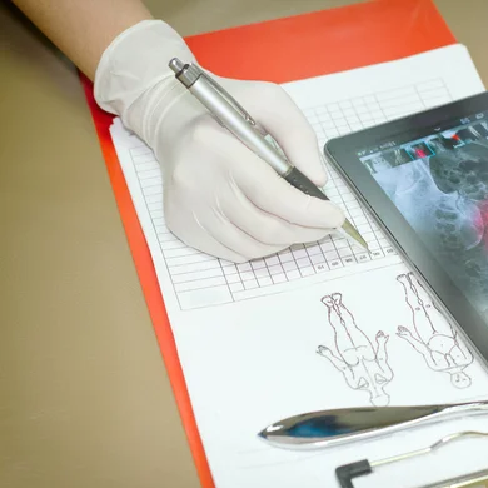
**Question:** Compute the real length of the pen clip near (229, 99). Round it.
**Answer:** 4cm

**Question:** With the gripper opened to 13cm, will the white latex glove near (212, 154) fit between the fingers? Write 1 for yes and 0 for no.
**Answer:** 1

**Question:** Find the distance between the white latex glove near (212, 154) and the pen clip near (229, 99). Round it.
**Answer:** 3cm

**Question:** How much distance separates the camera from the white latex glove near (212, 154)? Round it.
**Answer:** 58cm

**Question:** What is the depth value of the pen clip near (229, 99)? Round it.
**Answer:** 57cm

